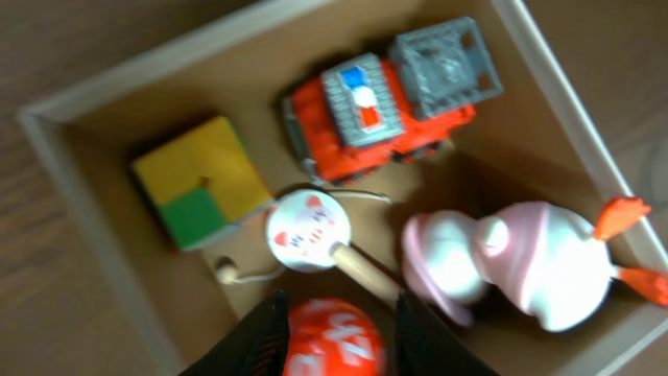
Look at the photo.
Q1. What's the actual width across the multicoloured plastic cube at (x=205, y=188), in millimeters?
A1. Maybe 46 mm.

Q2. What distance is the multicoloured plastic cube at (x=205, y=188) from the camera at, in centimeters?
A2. Depth: 15.1 cm.

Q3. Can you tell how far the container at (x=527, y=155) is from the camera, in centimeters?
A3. It's about 16.7 cm away.

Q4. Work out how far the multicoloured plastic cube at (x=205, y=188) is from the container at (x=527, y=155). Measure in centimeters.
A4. Somewhere around 15.5 cm.

